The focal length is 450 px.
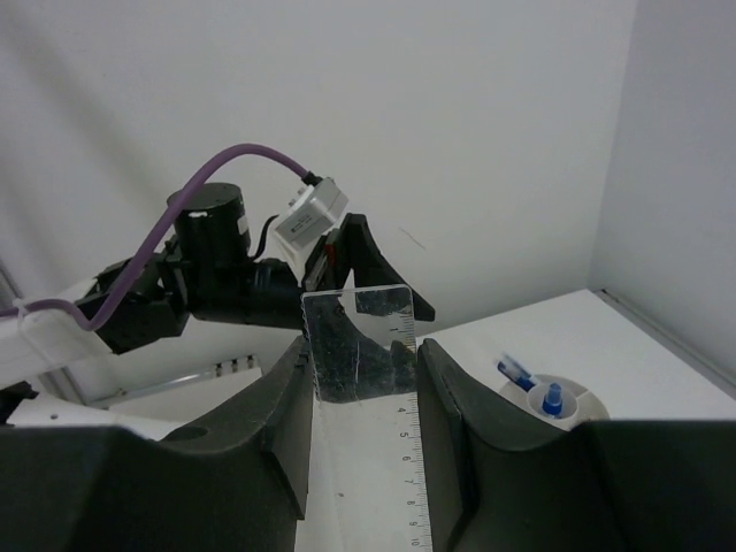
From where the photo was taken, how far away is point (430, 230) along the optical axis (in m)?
0.888

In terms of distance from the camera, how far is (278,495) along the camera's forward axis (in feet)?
0.273

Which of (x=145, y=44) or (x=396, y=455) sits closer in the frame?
(x=396, y=455)

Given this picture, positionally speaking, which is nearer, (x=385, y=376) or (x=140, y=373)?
(x=385, y=376)

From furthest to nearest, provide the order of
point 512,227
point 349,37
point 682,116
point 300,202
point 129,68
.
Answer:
point 512,227 > point 682,116 > point 349,37 > point 129,68 > point 300,202

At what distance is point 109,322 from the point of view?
1.229ft

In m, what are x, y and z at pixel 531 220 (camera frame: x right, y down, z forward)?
(0.332, -0.123, 0.946)

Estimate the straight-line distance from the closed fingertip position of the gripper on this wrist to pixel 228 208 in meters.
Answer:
0.240

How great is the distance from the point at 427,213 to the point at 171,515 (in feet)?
2.762

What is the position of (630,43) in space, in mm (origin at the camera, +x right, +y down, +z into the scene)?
(469, -430, 815)

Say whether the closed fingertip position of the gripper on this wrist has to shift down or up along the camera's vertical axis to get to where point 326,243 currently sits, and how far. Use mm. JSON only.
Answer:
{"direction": "up", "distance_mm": 53}

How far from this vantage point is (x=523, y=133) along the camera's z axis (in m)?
0.841

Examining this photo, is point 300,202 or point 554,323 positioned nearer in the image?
point 300,202

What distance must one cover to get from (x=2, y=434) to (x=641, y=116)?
1006 millimetres

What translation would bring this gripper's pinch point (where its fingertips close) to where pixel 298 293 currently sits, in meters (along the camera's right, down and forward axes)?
(-0.060, -0.011, 0.222)

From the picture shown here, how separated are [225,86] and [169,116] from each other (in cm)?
9.4

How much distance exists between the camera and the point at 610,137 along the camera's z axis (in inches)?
35.46

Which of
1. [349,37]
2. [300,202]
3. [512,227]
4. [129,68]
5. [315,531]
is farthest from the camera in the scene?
[512,227]

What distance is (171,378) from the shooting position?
878mm

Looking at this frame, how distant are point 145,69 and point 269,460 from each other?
2.305 feet

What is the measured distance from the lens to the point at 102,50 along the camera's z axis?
60.0 cm

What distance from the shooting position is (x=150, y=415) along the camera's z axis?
2.541 feet

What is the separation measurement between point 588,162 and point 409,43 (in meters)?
0.455

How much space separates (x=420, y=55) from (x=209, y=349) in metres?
0.649

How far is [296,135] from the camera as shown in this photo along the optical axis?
72.7cm

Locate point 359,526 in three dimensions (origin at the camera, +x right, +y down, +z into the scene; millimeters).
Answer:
(-5, 88, 159)

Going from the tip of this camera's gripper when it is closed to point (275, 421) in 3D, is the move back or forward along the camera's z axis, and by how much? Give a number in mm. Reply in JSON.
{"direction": "back", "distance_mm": 67}
